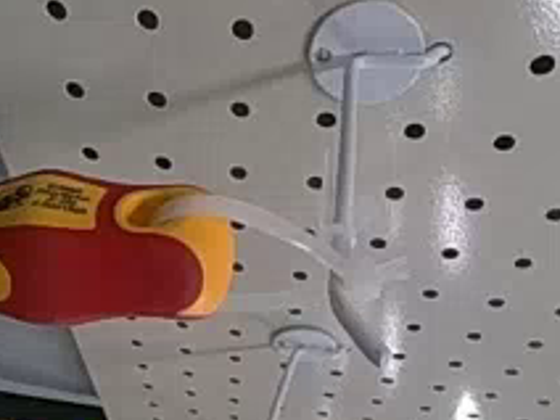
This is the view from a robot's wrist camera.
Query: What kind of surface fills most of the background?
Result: A pale board with rows of holes
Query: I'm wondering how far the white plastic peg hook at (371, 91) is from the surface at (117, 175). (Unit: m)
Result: 0.105 m
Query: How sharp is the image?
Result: Somewhat blurry and low-resolution
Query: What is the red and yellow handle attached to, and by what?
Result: It is attached to a hook by a pale, translucent strap.
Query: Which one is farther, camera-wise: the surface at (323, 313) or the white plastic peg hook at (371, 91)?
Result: the surface at (323, 313)
